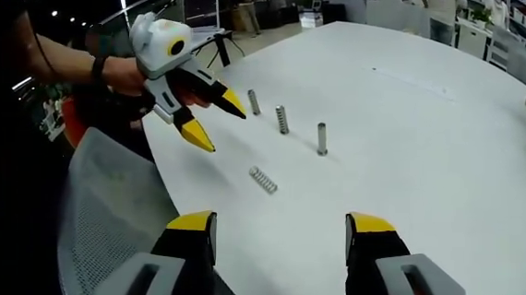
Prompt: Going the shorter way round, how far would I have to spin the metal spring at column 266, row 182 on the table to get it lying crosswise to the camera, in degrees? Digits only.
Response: 52

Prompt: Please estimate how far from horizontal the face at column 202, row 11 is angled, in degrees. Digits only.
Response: 77

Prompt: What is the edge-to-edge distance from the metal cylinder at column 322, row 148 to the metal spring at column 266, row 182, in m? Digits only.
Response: 0.085

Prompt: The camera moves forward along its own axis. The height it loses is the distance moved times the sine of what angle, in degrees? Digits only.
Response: 43

